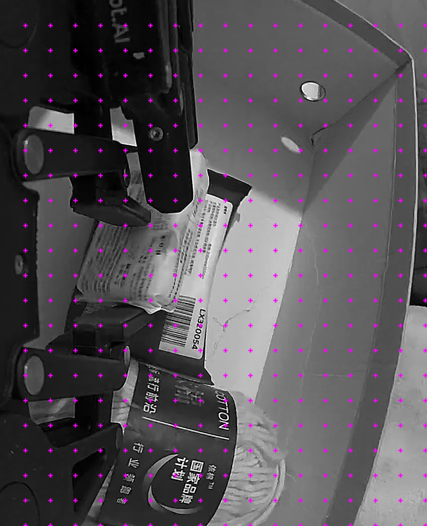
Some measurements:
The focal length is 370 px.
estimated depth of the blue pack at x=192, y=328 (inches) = 6.9
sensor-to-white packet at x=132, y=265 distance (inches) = 5.4
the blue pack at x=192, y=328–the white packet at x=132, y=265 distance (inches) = 2.1
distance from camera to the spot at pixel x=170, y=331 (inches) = 6.7
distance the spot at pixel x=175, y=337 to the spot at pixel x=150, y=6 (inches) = 5.4
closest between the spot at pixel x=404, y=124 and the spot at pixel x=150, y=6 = spot at pixel x=150, y=6
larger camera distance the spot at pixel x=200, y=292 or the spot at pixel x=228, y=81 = spot at pixel x=228, y=81
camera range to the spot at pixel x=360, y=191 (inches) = 7.3
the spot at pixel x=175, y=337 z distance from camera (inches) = 6.8
